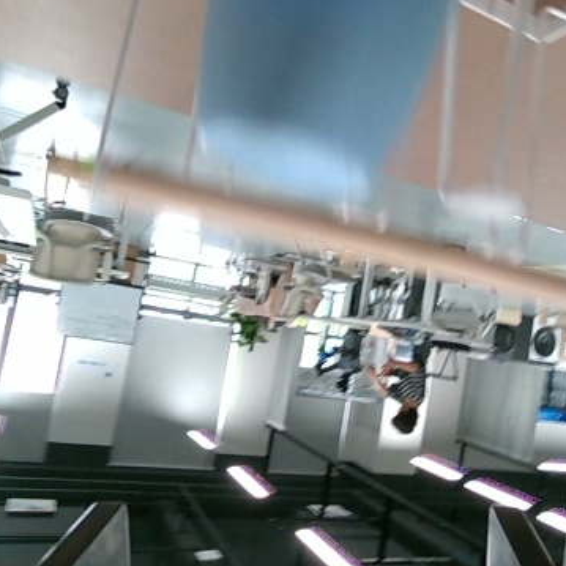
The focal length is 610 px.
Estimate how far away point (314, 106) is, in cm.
18.1
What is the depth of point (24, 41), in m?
0.51
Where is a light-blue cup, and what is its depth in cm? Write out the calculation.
Location: (331, 41)
Edges: (208, 9), (435, 56)
Span in pixels = sqrt((435 - 208)**2 + (56 - 9)**2) = 232 px
Actual span ~ 7.4 cm
Distance from the camera = focal length * actual span / span in pixels = 610 * 7.4 / 232 = 19.5 cm
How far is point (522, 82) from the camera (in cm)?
43.2
